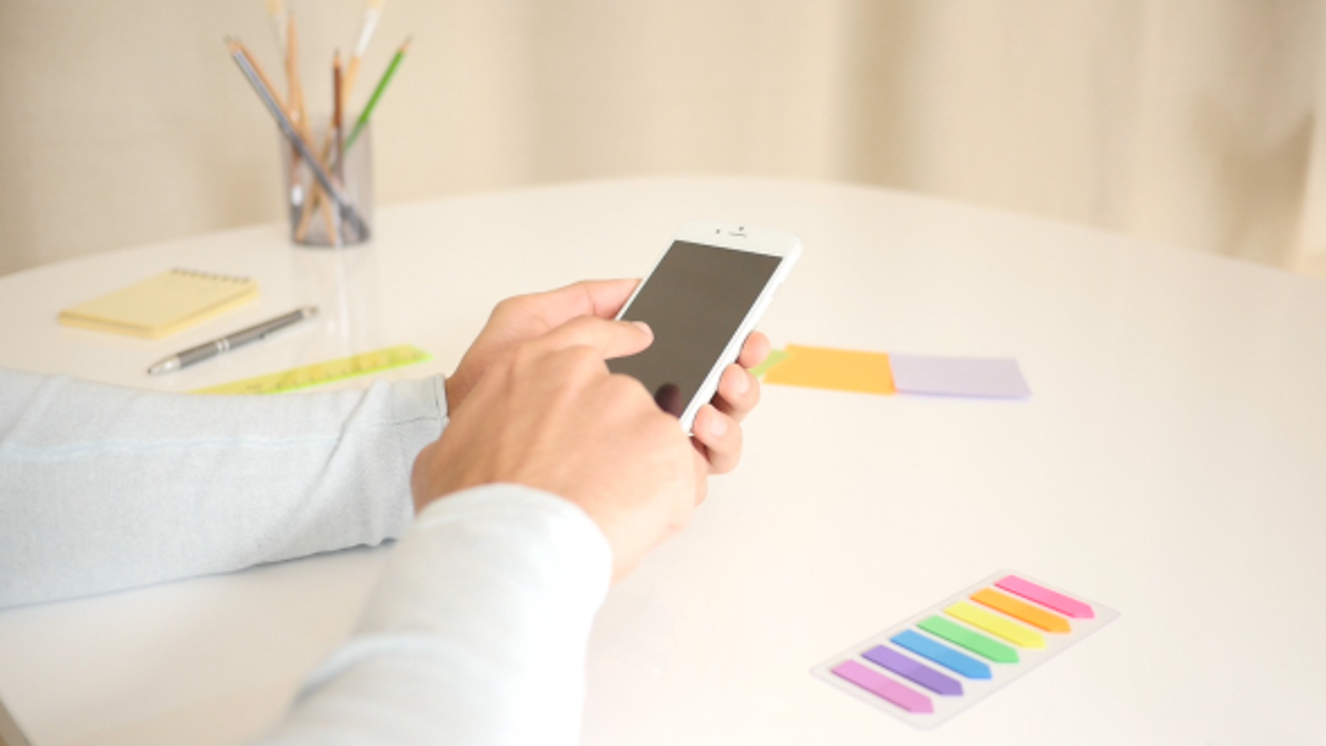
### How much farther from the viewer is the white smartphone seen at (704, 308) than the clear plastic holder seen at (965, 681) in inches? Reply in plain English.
By about 4.8 inches.

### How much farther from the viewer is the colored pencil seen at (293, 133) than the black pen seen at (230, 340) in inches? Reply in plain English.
By about 6.6 inches.

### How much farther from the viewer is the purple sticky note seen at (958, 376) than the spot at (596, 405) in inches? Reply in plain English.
By about 10.7 inches.

